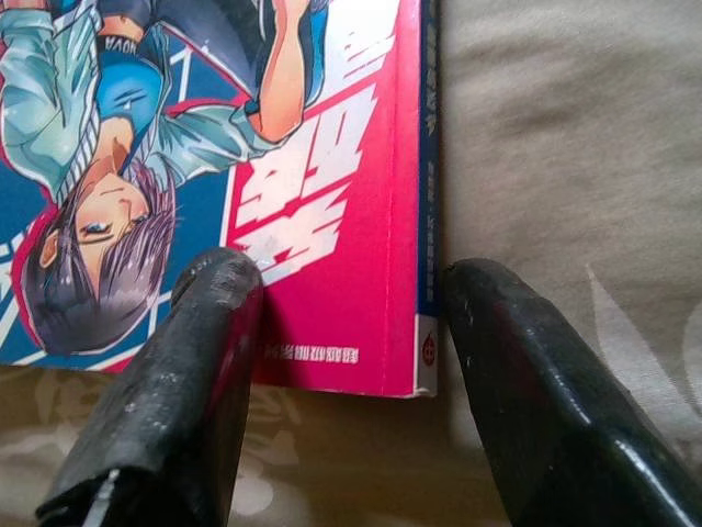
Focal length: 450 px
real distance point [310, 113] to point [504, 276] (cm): 6.0
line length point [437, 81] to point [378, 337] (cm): 6.5
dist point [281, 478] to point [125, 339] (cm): 5.7
